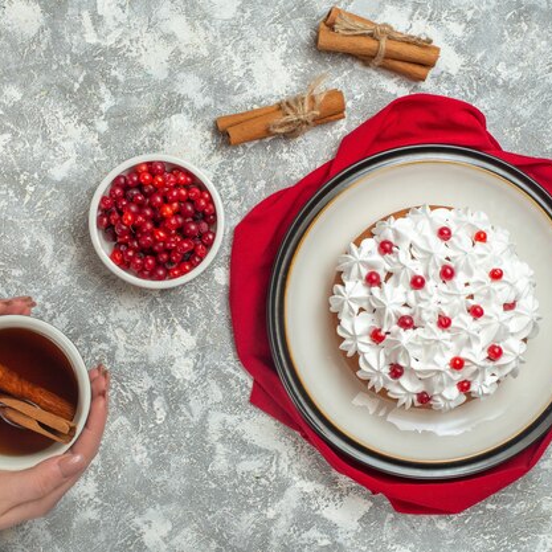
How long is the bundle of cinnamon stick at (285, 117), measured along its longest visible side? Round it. ~9 cm
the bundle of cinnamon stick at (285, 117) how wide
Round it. ~2 cm
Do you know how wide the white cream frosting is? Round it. ~13 cm
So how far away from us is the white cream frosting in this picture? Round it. ~74 cm
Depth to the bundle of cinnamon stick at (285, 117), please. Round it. ~80 cm
